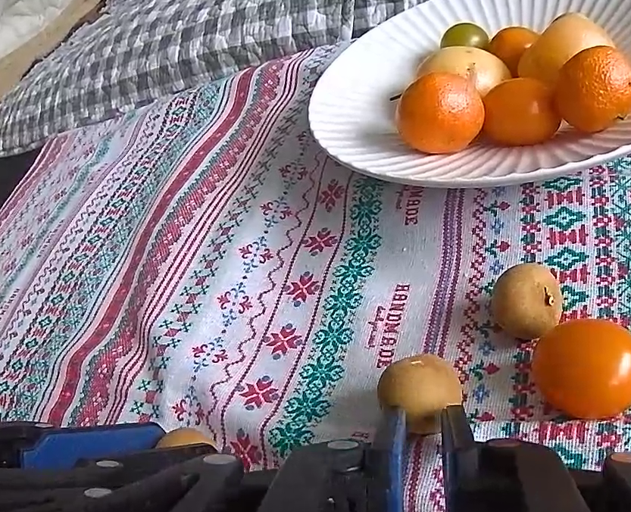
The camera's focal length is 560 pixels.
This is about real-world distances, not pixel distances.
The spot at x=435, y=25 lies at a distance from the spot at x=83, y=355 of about 28 cm.
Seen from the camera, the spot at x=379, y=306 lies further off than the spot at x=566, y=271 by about 3 cm.
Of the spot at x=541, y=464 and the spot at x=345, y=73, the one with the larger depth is the spot at x=345, y=73.
